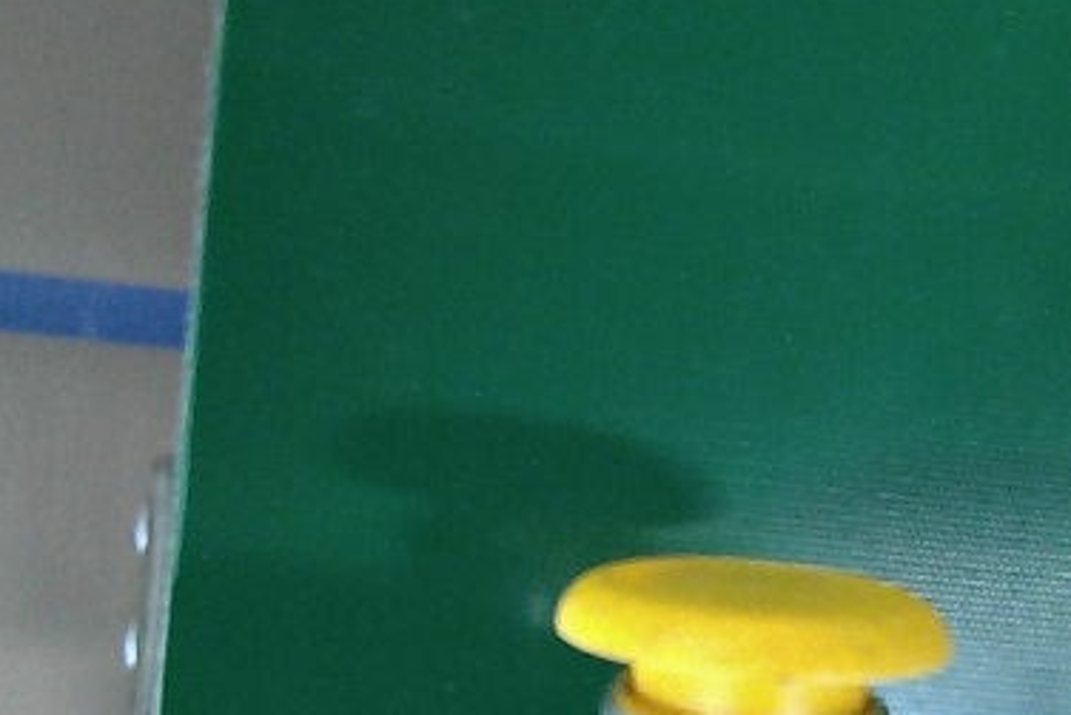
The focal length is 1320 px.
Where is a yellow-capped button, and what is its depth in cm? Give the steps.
Pixel: (736, 645)
Endpoints: (557, 630), (943, 665)
Span in pixels = sqrt((943 - 557)**2 + (665 - 630)**2) = 388 px
Actual span ~ 4.3 cm
Distance from the camera = focal length * actual span / span in pixels = 1320 * 4.3 / 388 = 14.6 cm
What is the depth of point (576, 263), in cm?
16.2
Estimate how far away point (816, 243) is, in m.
0.165
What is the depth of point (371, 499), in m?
0.161
